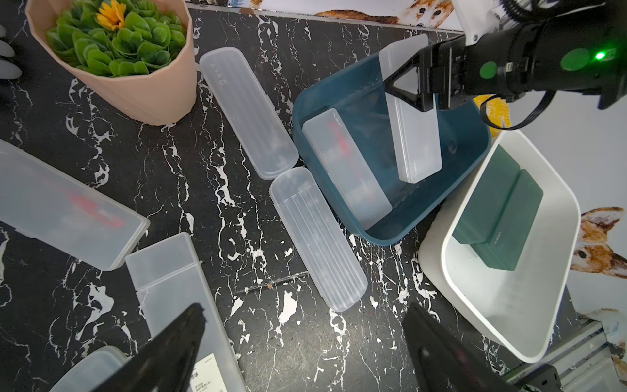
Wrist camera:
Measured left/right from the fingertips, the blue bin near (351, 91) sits 8 cm to the right.
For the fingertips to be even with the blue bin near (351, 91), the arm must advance 37 cm.
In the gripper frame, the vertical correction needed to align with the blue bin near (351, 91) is 6 cm up.
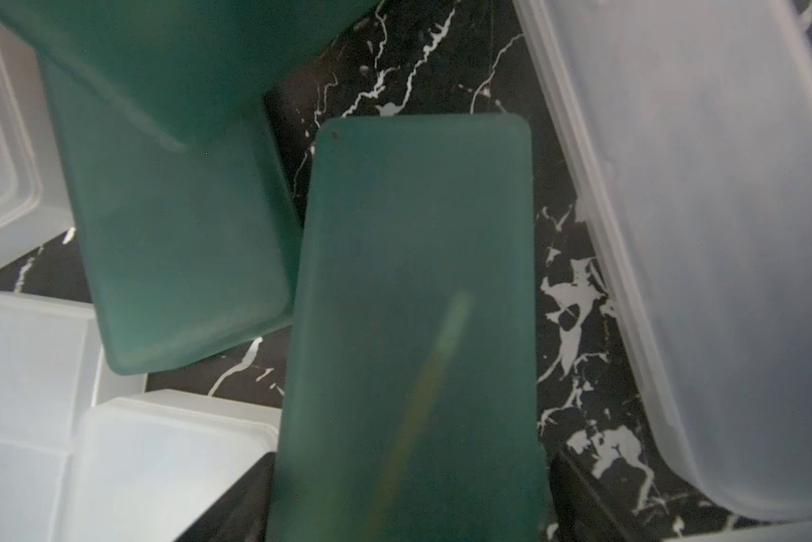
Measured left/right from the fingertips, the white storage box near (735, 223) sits 11 cm to the right.
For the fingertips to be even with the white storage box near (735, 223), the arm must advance 5 cm.
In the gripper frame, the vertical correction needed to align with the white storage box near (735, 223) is 6 cm up.
